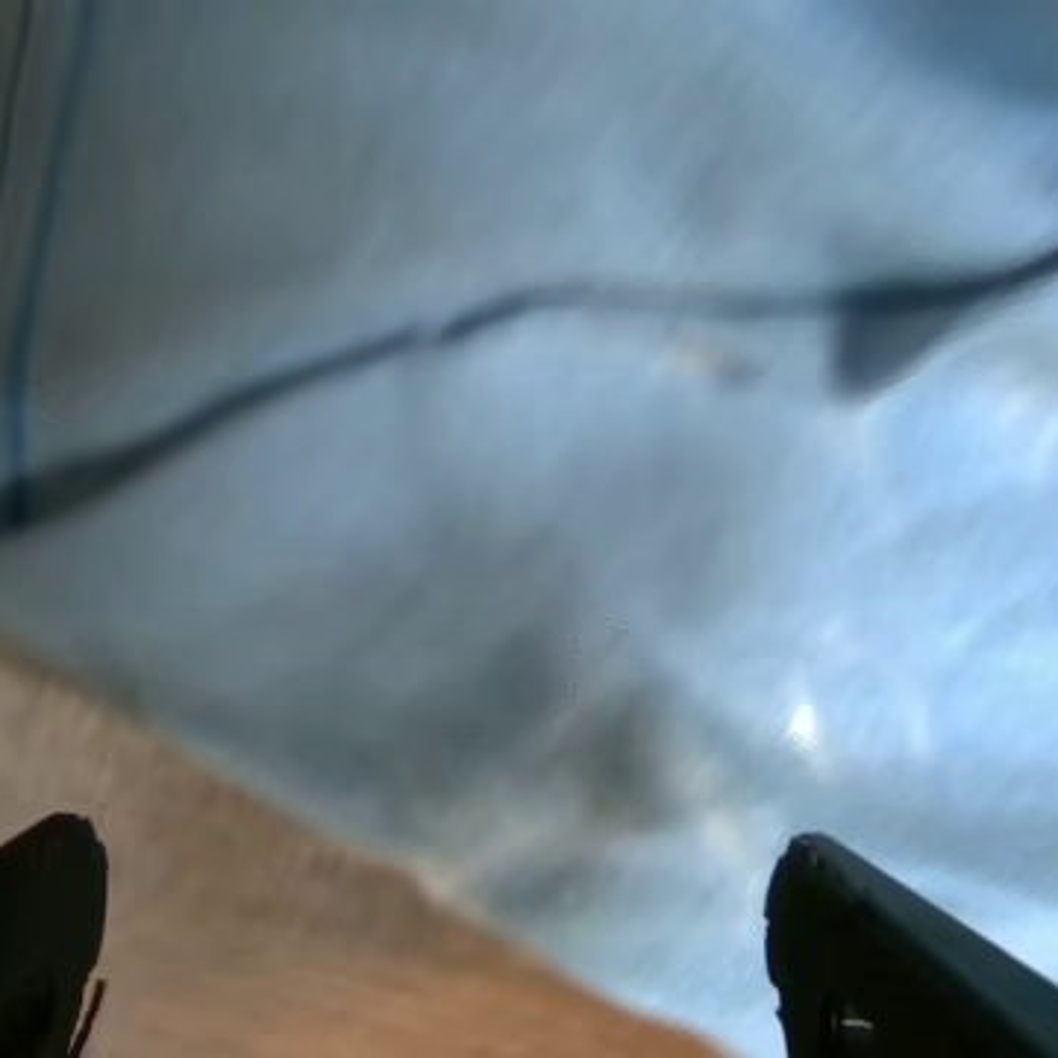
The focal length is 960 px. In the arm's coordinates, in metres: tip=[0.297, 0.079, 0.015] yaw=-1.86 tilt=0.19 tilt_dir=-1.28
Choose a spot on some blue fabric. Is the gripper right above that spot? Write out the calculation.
Blue fabric: pixel (595, 603)
Spot straight below the gripper: (404, 729)
Offset right in the image ≈ 0.023 m
Offset up in the image ≈ 0.016 m
Image right, in the arm's axes = (cos(yaw), sin(yaw)) = (cos(-1.86), sin(-1.86)) = (-0.285, -0.958)
Image up, in the arm's axes = (-sin(yaw), cos(yaw)) = (0.958, -0.285)
Move = offset right × image right + offset up × image up = 0.023 × (-0.285, -0.958) + 0.016 × (0.958, -0.285) = (0.009, -0.027) m
Target = tip + move = (0.297, 0.079) + (0.009, -0.027) = (0.306, 0.052) m
Distance to move = √(0.009² + (-0.027)²) = 0.028 m
Lined up (within 0.02 m)? 0.028 ≥ 0.02, so no
